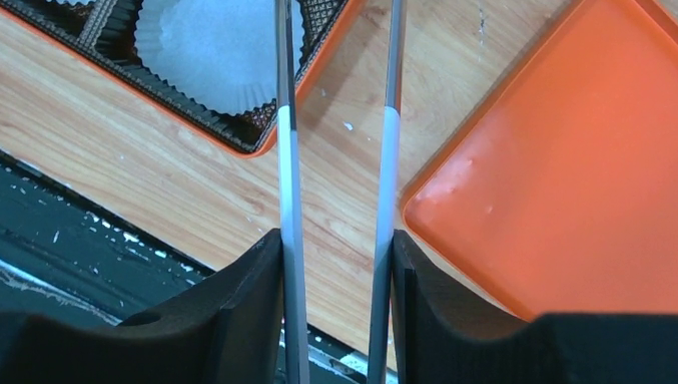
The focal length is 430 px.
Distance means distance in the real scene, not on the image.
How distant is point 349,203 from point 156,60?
5.77 inches

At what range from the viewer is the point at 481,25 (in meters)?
0.262

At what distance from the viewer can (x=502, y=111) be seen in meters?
0.276

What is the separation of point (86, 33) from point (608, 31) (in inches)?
11.88

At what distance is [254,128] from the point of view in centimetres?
25.3

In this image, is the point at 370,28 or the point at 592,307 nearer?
the point at 370,28

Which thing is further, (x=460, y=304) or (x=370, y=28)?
(x=370, y=28)

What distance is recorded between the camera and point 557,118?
0.907 feet

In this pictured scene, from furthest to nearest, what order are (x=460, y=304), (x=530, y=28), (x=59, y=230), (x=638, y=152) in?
(x=59, y=230) → (x=638, y=152) → (x=530, y=28) → (x=460, y=304)

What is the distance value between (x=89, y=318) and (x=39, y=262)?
52mm

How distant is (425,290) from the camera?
91mm

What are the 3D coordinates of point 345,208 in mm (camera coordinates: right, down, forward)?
(5, 11, 296)

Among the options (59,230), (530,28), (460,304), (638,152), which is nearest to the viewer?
(460,304)

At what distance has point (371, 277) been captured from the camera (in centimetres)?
31.1

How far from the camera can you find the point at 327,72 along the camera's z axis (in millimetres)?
272

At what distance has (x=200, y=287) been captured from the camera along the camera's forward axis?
0.313ft

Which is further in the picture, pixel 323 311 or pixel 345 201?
pixel 323 311

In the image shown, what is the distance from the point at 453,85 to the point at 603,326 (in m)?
0.258

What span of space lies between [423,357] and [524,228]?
253mm

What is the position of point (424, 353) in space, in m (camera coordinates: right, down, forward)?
(0.015, 0.027, 0.073)

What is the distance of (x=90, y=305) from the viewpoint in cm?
31.6

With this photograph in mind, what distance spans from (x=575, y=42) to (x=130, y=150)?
11.61 inches

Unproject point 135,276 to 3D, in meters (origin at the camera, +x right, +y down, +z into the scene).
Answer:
(-0.144, 0.060, 0.312)
